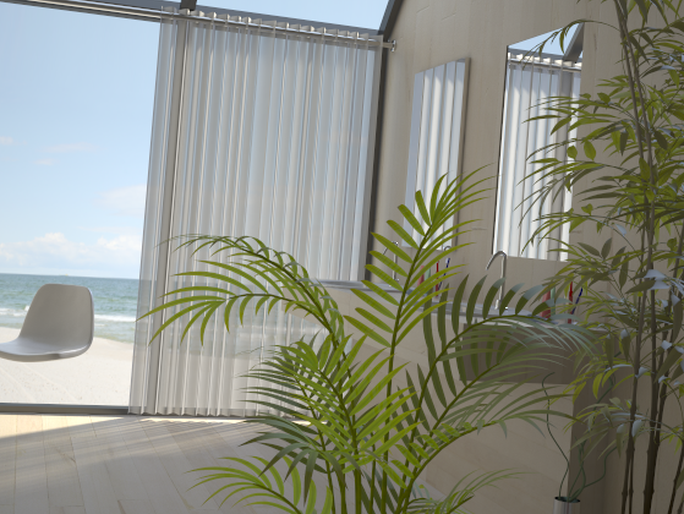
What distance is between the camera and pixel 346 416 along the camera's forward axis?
196 centimetres

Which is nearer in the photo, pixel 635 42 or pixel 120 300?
pixel 635 42

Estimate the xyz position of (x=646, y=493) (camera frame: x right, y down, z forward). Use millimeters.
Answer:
(647, 502, 2310)

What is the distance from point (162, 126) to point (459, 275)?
5.81 ft

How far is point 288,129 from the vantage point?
569cm

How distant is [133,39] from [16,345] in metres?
11.2

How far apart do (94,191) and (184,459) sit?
37.1 feet

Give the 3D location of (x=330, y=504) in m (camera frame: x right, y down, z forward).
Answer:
(-0.02, 0.44, 1.96)

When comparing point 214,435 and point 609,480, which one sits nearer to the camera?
point 609,480

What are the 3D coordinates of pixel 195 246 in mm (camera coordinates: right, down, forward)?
(-751, -55, 5562)

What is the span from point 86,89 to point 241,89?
10.4 meters

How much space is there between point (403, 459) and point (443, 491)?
491mm

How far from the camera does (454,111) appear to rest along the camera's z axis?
487 cm

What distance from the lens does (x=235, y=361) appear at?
5705 millimetres

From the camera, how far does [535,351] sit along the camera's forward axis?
11.2 ft

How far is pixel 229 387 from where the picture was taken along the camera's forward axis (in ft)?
18.5

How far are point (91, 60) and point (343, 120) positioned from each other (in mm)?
10478

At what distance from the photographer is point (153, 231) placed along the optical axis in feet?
18.1

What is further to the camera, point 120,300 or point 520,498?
point 120,300

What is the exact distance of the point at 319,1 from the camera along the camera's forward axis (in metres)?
15.8

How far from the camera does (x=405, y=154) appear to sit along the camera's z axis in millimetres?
5540

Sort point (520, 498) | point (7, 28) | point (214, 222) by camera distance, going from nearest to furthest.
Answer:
1. point (520, 498)
2. point (214, 222)
3. point (7, 28)

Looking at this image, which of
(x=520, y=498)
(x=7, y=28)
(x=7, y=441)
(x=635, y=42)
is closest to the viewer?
(x=635, y=42)
